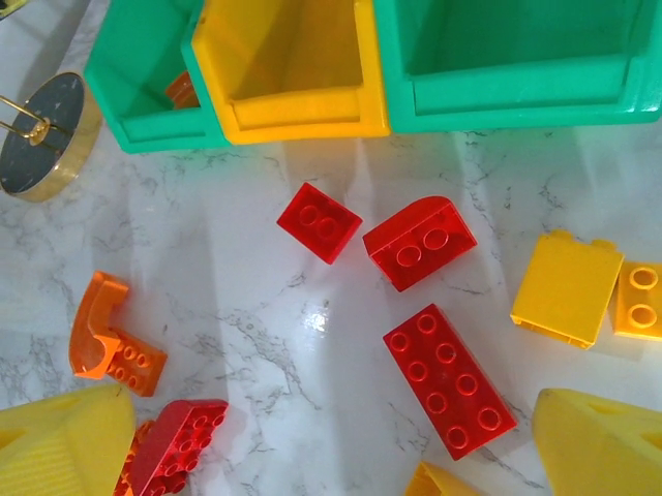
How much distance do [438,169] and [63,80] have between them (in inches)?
17.87

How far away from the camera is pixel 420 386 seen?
0.620 ft

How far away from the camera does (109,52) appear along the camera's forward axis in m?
0.318

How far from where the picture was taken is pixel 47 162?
42.0 centimetres

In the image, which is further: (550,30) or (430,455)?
(550,30)

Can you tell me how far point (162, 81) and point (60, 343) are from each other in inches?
9.81

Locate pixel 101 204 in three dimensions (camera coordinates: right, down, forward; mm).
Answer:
(-220, -46, 389)

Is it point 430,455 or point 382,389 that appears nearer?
point 430,455

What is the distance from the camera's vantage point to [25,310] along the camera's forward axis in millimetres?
395

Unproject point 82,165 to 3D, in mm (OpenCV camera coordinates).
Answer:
(-261, -90, 424)

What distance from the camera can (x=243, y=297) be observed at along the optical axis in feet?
0.913

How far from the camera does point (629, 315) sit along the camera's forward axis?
0.546 ft

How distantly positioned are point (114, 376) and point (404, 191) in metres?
0.245

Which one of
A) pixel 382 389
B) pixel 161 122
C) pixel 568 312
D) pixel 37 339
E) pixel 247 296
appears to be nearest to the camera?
pixel 568 312

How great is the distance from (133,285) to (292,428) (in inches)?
7.34

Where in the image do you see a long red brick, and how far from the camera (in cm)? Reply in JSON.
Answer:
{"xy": [450, 382], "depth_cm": 18.3}

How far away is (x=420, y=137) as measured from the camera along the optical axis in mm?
251

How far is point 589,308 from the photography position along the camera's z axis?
15.8 cm
